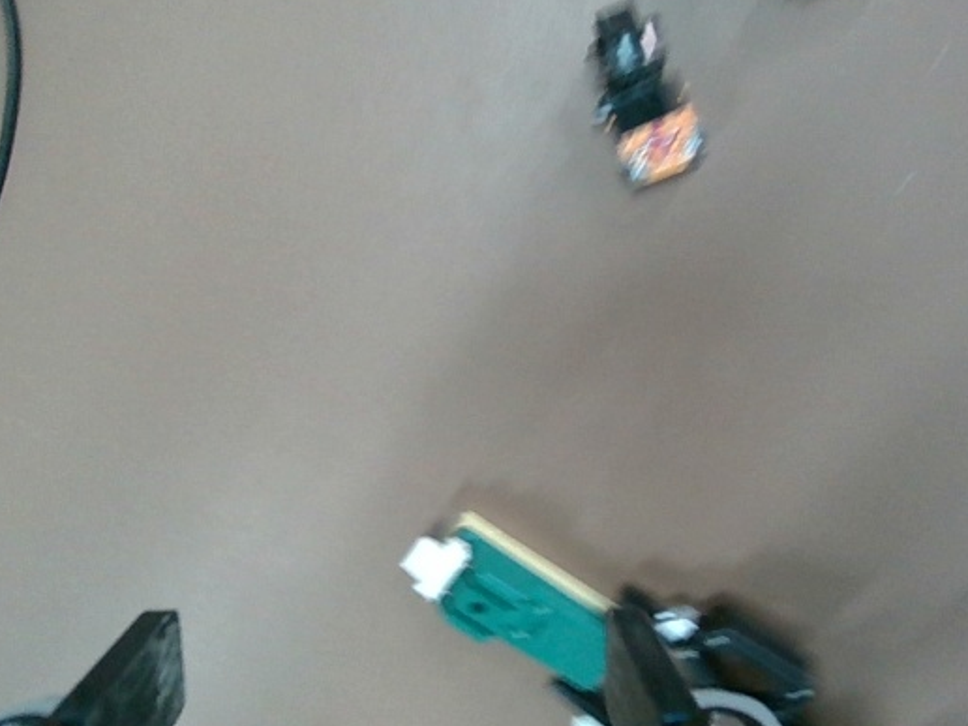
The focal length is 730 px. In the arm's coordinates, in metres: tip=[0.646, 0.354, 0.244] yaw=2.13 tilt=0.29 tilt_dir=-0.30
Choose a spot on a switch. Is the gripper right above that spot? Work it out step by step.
Switch: pixel (529, 605)
Spot straight below the gripper: (520, 342)
Offset right in the image ~ 0.013 m
Offset up in the image ~ -0.140 m
Image right, in the arm's axes = (cos(yaw), sin(yaw)) = (cos(2.13), sin(2.13)) = (-0.531, 0.848)
Image up, in the arm's axes = (-sin(yaw), cos(yaw)) = (-0.848, -0.531)
Move = offset right * image right + offset up * image up = 0.013 * (-0.531, 0.848) + (-0.140) * (-0.848, -0.531) = (0.112, 0.085) m
Target = tip + move = (0.646, 0.354) + (0.112, 0.085) = (0.758, 0.439) m
Length of the move = sqrt(0.112**2 + 0.085**2) = 0.141 m
Lined up (within 0.02 m)? 0.141 >= 0.02, so no
